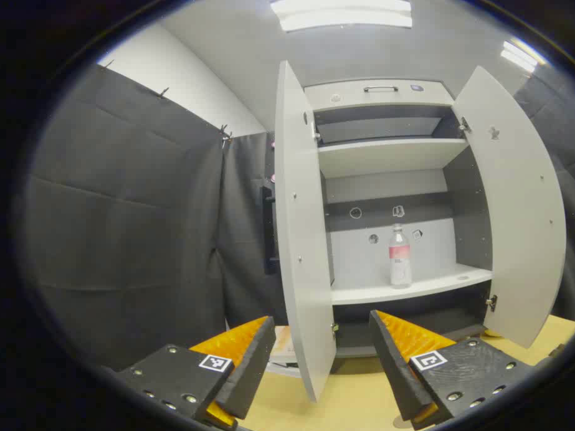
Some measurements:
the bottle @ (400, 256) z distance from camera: 48.3 centimeters
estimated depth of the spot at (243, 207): 117.6 centimeters
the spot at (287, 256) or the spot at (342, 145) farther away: the spot at (342, 145)
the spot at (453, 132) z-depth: 44.8 centimeters
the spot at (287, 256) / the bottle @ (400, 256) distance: 40.8 centimeters
